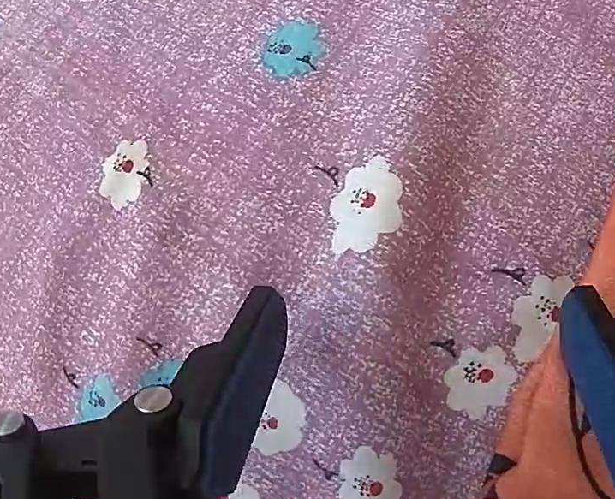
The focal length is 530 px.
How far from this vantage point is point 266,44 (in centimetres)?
15.7

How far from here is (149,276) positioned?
14.1 centimetres

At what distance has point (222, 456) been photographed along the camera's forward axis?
0.081m

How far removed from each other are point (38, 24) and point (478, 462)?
8.09 inches

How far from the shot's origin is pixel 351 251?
0.445 ft

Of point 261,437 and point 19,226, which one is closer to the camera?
point 261,437

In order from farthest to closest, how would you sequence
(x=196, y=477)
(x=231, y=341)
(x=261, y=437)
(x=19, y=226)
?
1. (x=19, y=226)
2. (x=261, y=437)
3. (x=231, y=341)
4. (x=196, y=477)

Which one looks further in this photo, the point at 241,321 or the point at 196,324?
the point at 196,324

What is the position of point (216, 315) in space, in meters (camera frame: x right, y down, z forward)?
(-0.024, 0.018, 0.137)

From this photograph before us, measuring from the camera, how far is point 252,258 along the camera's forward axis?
139 mm

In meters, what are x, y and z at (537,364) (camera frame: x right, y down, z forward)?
(0.056, 0.031, 0.122)

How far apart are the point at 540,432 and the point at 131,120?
0.142 m

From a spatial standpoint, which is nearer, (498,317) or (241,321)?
(241,321)

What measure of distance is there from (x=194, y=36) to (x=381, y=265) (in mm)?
97

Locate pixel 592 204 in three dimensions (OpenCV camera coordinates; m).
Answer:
(0.081, -0.011, 0.136)

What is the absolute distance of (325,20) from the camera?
0.520 feet

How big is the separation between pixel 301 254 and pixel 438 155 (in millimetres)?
47

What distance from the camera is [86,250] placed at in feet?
0.476

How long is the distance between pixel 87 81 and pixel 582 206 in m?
0.161

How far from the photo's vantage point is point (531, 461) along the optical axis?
103 mm

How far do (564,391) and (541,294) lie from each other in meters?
0.031

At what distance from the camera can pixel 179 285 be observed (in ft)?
0.461

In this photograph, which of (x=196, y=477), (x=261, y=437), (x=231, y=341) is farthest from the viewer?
(x=261, y=437)
